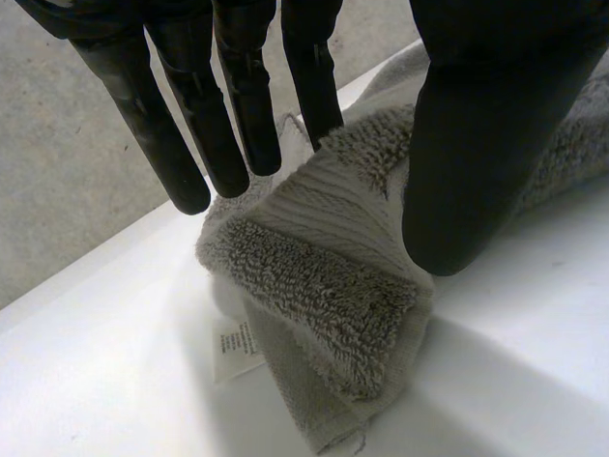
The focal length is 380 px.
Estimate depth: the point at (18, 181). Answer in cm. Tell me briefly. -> 51.9 centimetres from the camera.
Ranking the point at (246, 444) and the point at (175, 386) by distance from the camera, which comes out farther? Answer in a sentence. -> It's the point at (175, 386).
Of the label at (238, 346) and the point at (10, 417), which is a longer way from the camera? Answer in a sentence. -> It's the point at (10, 417).
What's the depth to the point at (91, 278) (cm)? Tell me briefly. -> Approximately 42.6 centimetres.
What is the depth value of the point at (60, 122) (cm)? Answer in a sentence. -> The camera is 52.9 centimetres from the point at (60, 122).
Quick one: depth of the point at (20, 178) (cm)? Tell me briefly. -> 52.0 centimetres, roughly.
